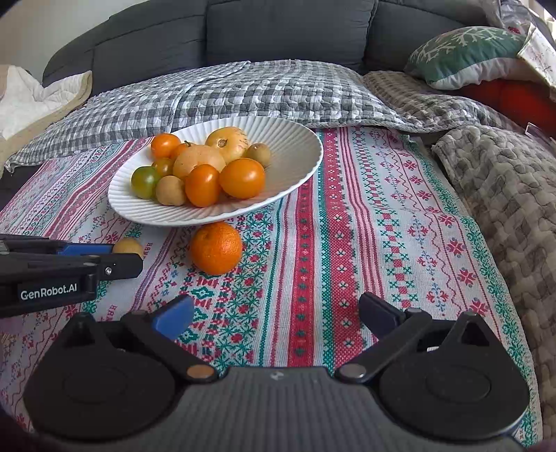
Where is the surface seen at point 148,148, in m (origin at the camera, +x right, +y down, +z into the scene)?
(-0.156, -0.107, 0.277)

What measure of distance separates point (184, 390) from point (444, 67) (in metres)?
0.53

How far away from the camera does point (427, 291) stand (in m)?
0.15

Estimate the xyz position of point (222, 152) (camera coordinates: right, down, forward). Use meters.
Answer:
(-0.054, -0.084, 0.249)

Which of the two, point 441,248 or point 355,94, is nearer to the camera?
point 441,248

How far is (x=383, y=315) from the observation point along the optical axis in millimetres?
103

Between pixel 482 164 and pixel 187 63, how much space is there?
37.78 inches

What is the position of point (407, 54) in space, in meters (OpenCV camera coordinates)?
(0.416, -0.571, 0.587)

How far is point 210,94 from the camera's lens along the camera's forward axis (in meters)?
0.38

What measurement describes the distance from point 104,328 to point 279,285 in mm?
116

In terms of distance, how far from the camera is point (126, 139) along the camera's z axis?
0.40 meters

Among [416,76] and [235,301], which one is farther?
[416,76]

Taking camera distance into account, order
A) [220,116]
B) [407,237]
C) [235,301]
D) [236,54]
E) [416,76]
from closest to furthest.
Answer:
[235,301] < [407,237] < [220,116] < [416,76] < [236,54]

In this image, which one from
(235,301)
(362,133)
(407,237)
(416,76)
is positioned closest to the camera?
(235,301)

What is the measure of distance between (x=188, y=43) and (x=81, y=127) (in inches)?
22.85

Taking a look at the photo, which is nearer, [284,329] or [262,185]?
[284,329]

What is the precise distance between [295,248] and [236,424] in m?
0.16

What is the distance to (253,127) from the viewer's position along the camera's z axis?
0.30 metres

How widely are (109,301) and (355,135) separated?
0.35m

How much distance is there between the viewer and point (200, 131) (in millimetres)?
306

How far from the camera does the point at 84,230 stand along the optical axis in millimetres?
222

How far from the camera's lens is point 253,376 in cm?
5.5

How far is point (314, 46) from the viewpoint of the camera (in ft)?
2.13
